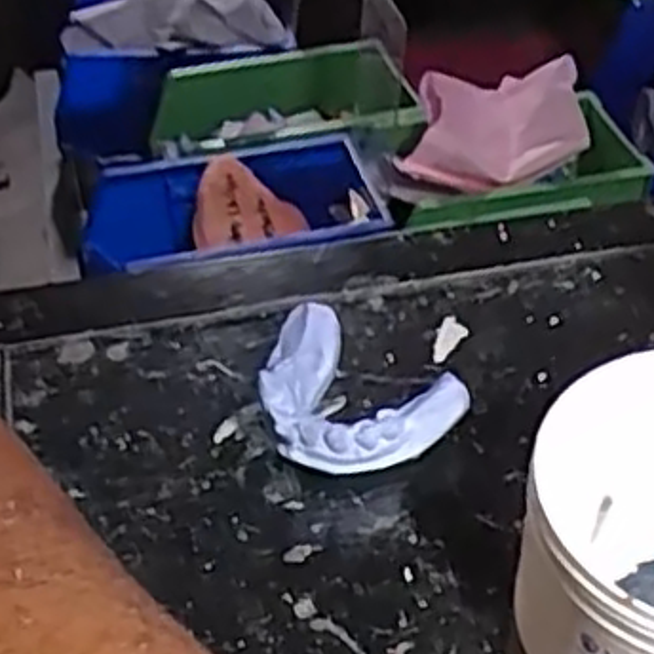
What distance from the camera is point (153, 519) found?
333 millimetres

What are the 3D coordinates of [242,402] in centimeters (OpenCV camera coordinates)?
(-2.7, 2.5, 36.4)

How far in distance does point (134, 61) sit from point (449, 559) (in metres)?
0.55

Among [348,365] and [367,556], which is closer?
[367,556]

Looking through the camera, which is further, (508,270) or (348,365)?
(508,270)

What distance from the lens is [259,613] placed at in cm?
30.2

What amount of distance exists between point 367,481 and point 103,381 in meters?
0.10

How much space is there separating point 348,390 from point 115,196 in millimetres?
353

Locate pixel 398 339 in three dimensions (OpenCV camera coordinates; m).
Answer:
(0.025, 0.005, 0.389)

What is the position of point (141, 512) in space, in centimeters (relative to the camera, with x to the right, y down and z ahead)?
(-5.6, 5.6, 33.5)

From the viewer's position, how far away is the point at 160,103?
76.1cm

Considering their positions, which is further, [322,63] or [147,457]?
[322,63]

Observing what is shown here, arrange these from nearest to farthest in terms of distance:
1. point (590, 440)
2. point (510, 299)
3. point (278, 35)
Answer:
1. point (590, 440)
2. point (510, 299)
3. point (278, 35)

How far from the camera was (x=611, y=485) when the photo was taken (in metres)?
0.32

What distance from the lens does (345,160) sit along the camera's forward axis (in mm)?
678

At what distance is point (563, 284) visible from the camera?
16.07 inches

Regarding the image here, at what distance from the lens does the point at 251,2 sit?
2.535 feet

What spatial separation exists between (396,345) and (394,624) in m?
0.12

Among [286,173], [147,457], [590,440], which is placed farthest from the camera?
[286,173]

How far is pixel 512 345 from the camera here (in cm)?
38.3

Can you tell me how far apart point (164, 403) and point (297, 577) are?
8.4 cm

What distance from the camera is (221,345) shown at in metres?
0.39

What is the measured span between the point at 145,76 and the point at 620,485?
55.0cm
